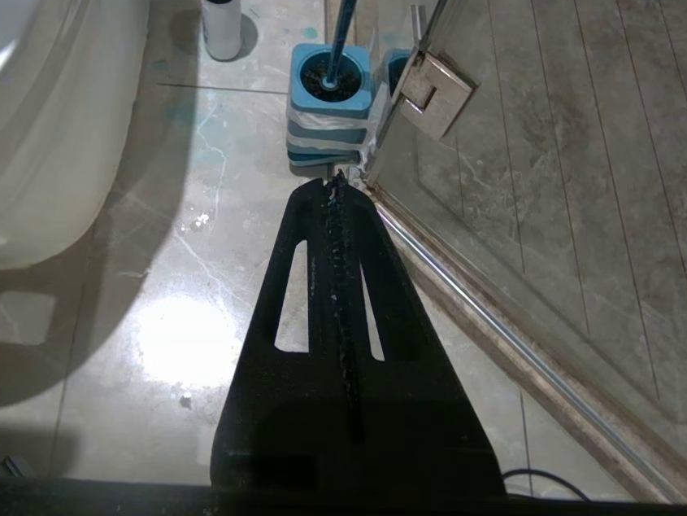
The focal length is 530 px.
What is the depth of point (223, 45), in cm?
83.8
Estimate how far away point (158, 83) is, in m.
0.85
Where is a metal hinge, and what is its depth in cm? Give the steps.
Location: (435, 87)
Edge pixels: (403, 74), (460, 113)
Size in pixels = sqrt((460 - 403)^2 + (113 - 74)^2) = 69 px
Physical size: about 6.5 cm
Distance = focal length * physical size / size in pixels = 530 * 6.5 / 69 = 49.9 cm
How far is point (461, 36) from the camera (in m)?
0.44
